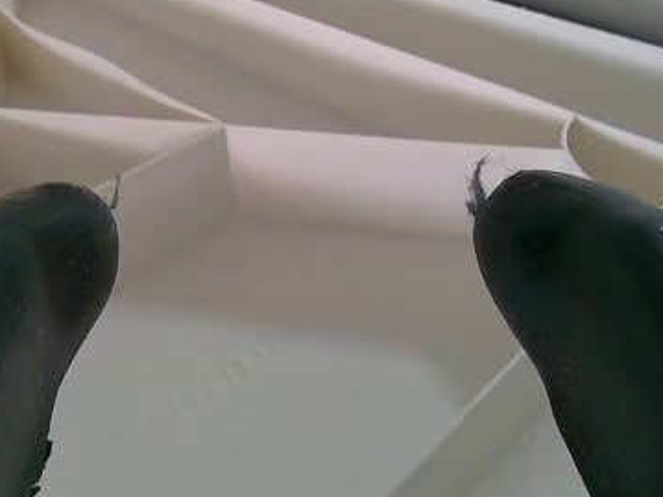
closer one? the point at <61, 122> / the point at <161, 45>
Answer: The point at <61, 122> is closer.
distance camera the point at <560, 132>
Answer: It's roughly 22.2 cm from the lens.
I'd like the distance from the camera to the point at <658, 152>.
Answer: Approximately 20.8 cm.
